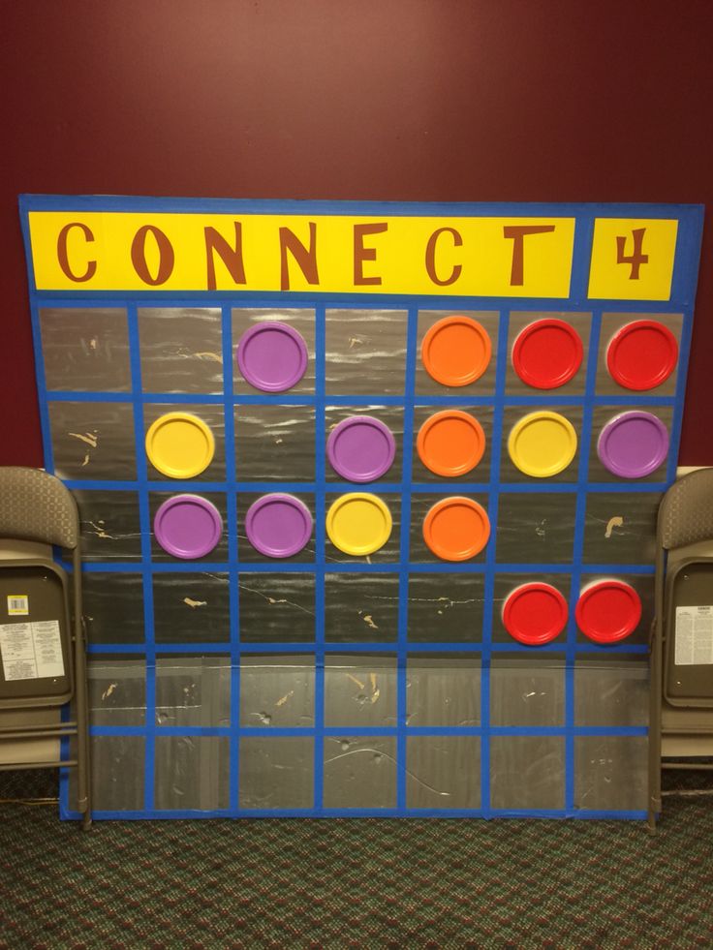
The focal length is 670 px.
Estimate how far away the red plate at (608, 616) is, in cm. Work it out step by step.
Edge pixels: (574, 612), (642, 611)
Actual size ≈ 20.4 cm
Apparent size = √((642 − 574)² + (612 − 611)²) = 68 px
Distance = focal length × actual size / apparent size = 670 × 20.4 / 68 = 201.0 cm
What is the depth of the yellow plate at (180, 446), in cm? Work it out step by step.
Edge pixels: (145, 446), (215, 446)
Actual size ≈ 20.0 cm
Apparent size = 215 − 145 = 70 px
Distance = focal length × actual size / apparent size = 670 × 20.0 / 70 = 191.4 cm
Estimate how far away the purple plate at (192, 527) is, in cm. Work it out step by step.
Edge pixels: (153, 527), (222, 527)
Actual size ≈ 20.2 cm
Apparent size = 222 − 153 = 69 px
Distance = focal length × actual size / apparent size = 670 × 20.2 / 69 = 196.1 cm
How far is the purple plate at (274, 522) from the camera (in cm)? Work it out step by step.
Edge pixels: (244, 525), (313, 525)
Actual size ≈ 20.1 cm
Apparent size = 313 − 244 = 69 px
Distance = focal length × actual size / apparent size = 670 × 20.1 / 69 = 195.2 cm
